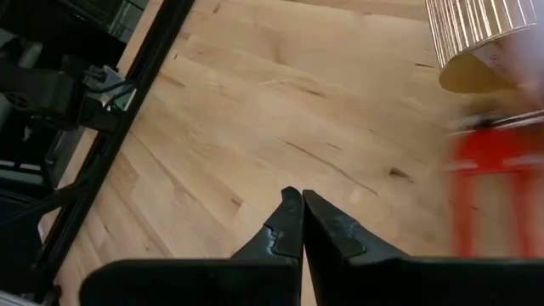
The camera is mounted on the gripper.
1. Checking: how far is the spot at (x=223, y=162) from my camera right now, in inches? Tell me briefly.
Roughly 15 inches.
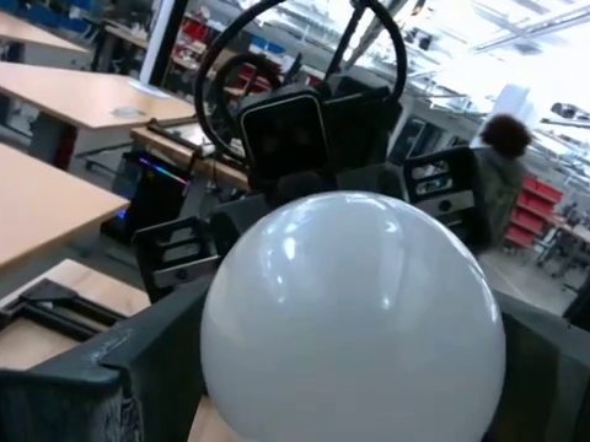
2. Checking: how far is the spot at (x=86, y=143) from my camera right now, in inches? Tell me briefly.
Roughly 121 inches.
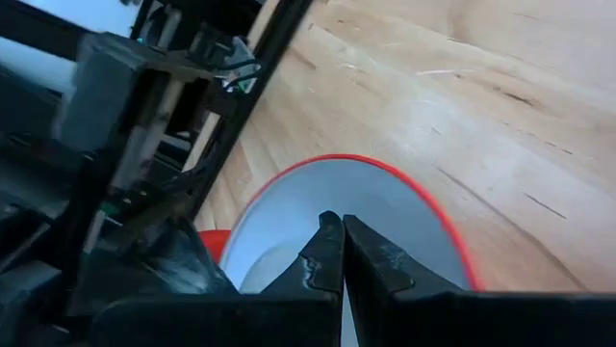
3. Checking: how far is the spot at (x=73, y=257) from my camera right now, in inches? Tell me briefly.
Roughly 4 inches.
